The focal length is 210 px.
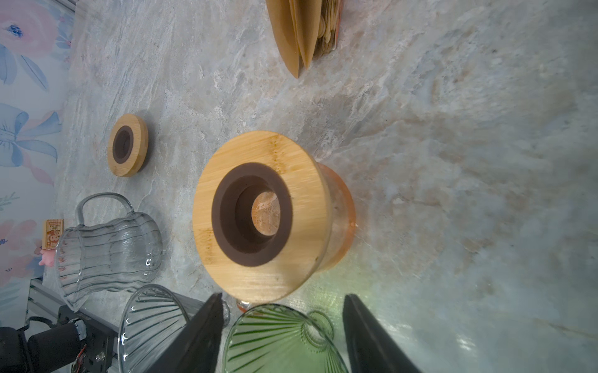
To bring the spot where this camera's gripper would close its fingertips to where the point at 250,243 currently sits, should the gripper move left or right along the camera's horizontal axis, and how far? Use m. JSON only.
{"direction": "left", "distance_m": 0.021}

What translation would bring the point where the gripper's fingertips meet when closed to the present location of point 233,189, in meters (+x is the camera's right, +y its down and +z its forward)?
(-0.033, -0.049, 0.048)

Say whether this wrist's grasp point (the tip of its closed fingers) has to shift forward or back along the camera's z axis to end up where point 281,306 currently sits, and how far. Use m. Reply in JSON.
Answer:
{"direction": "forward", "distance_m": 0.044}

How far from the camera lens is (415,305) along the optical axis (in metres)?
0.170

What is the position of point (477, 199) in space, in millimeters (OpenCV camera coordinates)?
(148, 9, 159)

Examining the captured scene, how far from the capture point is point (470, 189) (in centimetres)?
16.1

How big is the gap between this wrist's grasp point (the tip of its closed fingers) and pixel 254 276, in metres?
0.034

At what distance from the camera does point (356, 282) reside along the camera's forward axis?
0.628 feet

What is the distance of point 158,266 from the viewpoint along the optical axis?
30.4cm

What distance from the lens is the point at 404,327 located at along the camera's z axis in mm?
172

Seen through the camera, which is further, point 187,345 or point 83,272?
point 83,272

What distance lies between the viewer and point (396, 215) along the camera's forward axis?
0.598 feet

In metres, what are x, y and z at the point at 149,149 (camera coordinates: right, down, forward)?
(-0.230, -0.059, 0.358)

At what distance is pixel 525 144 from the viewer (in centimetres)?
15.0

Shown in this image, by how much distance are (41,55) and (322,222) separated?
0.901m

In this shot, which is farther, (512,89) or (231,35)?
(231,35)

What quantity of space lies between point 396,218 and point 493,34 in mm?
154

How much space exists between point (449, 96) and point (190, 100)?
32.2cm

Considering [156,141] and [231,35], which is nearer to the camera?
[231,35]

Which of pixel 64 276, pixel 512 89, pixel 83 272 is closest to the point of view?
pixel 512 89

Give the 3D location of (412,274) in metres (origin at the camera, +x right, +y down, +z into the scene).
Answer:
(0.107, 0.069, 0.173)

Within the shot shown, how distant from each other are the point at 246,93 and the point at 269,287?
0.231m

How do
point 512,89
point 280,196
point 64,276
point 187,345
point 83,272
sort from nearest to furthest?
point 187,345 < point 280,196 < point 512,89 < point 83,272 < point 64,276

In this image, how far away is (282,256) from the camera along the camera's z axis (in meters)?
0.118

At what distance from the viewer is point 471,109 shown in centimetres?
16.5

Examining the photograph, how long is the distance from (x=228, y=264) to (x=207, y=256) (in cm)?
1.9

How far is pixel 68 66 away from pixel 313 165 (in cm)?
89.0
